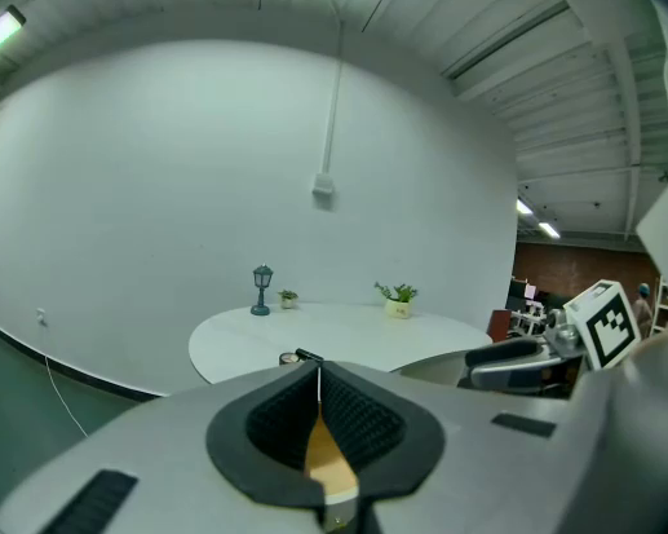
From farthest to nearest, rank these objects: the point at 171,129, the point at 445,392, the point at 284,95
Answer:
the point at 284,95
the point at 171,129
the point at 445,392

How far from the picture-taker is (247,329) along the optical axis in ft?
1.890

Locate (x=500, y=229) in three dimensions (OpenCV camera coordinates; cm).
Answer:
(146.0, -32.0, 141.7)

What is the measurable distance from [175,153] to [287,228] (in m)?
0.676

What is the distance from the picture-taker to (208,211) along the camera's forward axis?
30.30 inches

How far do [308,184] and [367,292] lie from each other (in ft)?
2.125

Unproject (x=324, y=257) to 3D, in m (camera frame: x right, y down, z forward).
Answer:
(-0.045, -0.045, 0.964)

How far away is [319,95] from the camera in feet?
2.784

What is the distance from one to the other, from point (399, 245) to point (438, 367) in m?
0.663

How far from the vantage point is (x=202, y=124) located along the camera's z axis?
695 millimetres

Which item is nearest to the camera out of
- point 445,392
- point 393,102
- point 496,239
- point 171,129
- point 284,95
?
point 445,392

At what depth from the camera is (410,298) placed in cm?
93.8

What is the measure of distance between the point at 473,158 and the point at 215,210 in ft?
5.900

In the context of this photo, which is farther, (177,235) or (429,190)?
(429,190)

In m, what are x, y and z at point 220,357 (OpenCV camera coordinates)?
(-0.270, 0.220, 0.399)

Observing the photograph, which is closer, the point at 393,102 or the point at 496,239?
the point at 393,102

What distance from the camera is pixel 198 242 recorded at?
2.532ft

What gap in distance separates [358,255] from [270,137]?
29.22 inches

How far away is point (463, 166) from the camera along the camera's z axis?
1.205m

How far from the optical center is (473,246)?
4.291 ft

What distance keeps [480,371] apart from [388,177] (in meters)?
1.034

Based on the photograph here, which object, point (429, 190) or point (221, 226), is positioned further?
point (429, 190)

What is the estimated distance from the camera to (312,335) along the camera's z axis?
61.7cm
